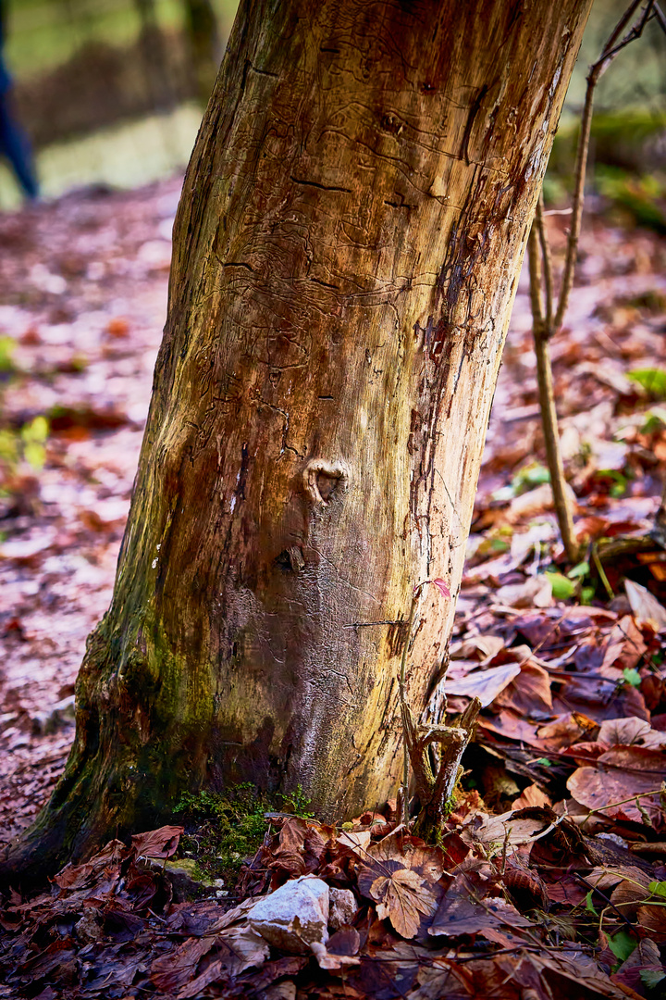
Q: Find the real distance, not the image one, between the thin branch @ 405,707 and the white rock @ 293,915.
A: 0.194 meters
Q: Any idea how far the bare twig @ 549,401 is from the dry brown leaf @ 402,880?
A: 0.666 meters
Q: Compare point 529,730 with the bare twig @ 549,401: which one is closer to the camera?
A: point 529,730
